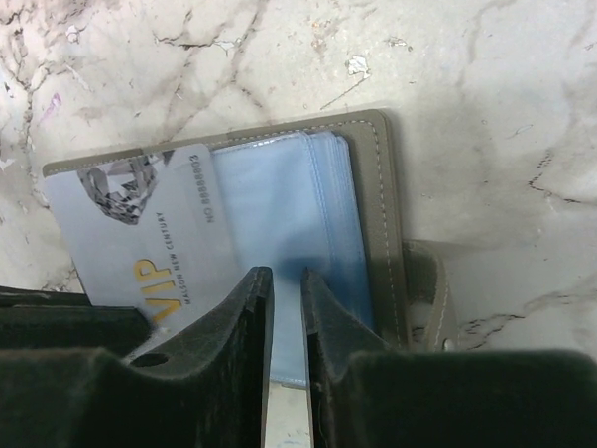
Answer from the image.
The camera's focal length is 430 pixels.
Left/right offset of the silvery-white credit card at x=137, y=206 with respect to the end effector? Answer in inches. left by 2.0
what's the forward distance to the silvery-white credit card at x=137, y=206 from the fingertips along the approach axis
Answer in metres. 0.016
